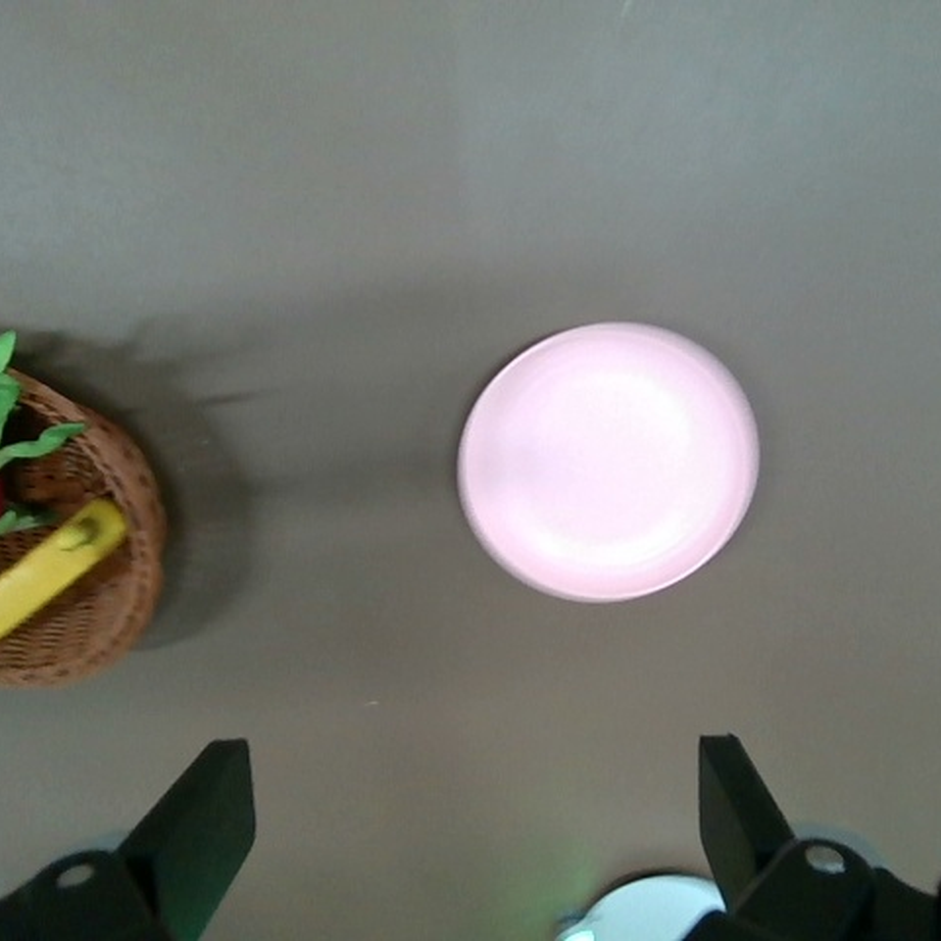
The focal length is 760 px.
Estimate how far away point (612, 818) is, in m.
0.651
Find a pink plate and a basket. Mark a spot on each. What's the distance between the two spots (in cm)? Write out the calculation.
Pink plate: at (610, 442), depth: about 52.8 cm
Basket: at (83, 632), depth: about 55.2 cm
Offset across the image: about 40.8 cm
Depth offset = 55.2 - 52.8 = 2.4 cm
Straight-line distance = sqrt(offset across the image^2 + depth offset^2) = sqrt(40.8^2 + 2.4^2) = 40.9 cm
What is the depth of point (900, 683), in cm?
59.6
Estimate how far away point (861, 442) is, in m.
0.530
